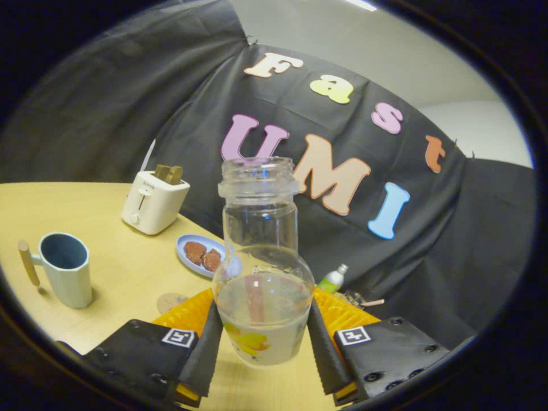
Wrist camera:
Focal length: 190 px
[request] So how far away from us is point (177, 233) in this picture (millimeters)?
[reply] Approx. 544 millimeters.
[request] In this picture, how far from the camera is point (272, 281) (millimeters)?
[reply] Approx. 91 millimeters.
[request] Any idea how far point (124, 276) is from point (152, 136) (millimeters)?
[reply] Approx. 945 millimeters.
[request] What's the depth of point (152, 136) in this frame (millimeters)?
[reply] Approx. 837 millimeters.
[request] I'm checking: point (124, 276) further than 120 millimeters from the camera? (yes/no)
[reply] Yes.
[request] Depth of point (153, 114) from the viewer (millimeters)?
[reply] Approx. 732 millimeters.
